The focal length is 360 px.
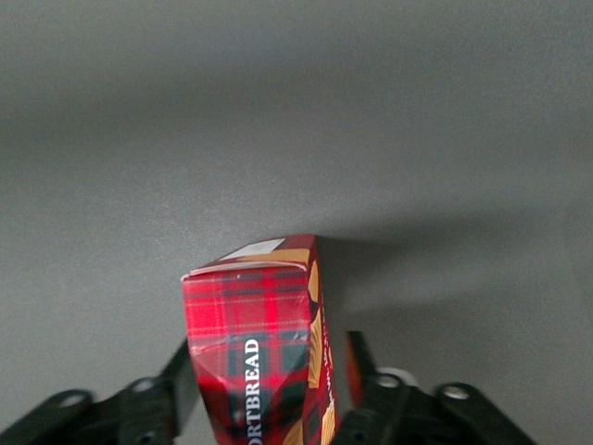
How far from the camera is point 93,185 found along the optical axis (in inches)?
8.72

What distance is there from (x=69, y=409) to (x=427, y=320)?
0.18m

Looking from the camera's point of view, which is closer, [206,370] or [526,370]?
[206,370]

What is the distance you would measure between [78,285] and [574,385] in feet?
1.00

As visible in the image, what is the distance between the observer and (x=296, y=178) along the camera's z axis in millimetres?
218

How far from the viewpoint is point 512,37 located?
0.21 metres

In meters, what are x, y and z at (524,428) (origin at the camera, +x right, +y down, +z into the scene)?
(0.135, 0.120, 0.214)

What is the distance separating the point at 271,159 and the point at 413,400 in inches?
6.14

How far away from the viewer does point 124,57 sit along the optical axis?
22.2 centimetres

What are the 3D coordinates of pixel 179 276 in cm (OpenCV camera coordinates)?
(-7.3, 3.0, 22.0)

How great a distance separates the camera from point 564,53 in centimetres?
21.4

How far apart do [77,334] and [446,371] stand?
22.7 centimetres

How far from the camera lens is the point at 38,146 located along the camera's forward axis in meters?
0.22

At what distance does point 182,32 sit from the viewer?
0.726ft

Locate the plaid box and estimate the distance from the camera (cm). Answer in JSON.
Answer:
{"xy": [251, 316], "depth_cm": 11.3}

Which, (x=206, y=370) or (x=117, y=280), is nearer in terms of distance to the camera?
(x=206, y=370)

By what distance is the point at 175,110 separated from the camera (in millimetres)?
221
